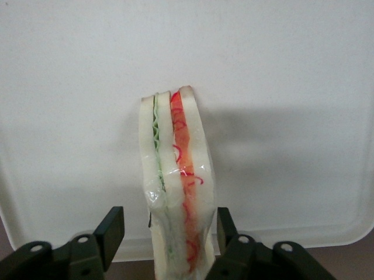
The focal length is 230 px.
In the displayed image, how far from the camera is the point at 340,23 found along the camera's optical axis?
187 millimetres

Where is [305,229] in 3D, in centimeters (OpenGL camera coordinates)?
(12.6, -9.3, -24.3)

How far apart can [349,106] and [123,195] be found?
233 millimetres

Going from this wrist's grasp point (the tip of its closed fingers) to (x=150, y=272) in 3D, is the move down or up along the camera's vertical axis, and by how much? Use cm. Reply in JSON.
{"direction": "down", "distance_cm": 9.7}

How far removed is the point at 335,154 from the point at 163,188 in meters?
0.176

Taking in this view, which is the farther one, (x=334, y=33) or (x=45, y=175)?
(x=45, y=175)

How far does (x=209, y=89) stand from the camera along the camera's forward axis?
201 mm

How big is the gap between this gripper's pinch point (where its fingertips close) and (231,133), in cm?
9.5

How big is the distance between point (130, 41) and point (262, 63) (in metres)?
0.114

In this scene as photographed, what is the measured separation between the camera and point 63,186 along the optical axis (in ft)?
0.746

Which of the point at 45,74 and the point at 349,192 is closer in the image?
the point at 45,74

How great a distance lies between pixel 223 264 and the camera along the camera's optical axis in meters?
0.088

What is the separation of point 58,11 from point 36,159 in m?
0.135

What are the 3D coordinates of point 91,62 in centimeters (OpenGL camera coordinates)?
(-8.4, 6.9, -19.4)

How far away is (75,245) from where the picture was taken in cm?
10.7

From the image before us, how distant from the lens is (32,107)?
205 mm

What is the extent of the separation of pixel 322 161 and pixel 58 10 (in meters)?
0.271

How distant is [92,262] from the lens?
89 millimetres

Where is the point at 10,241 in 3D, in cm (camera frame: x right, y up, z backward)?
(-18.9, -10.4, -24.0)

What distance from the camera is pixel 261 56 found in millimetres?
194

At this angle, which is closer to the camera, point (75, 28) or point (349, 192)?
point (75, 28)

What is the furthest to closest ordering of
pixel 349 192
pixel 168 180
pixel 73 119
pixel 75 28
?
pixel 349 192 → pixel 73 119 → pixel 75 28 → pixel 168 180

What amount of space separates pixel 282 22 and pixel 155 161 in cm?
15.5

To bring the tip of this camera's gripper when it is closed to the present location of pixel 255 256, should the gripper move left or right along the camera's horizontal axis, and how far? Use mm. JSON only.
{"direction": "right", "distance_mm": 42}

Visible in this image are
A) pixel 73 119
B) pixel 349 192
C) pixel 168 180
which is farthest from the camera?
pixel 349 192

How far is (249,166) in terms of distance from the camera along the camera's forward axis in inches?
8.75

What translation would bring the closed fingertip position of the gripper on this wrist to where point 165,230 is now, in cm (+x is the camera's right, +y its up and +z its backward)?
(-0.3, -0.4, 1.6)
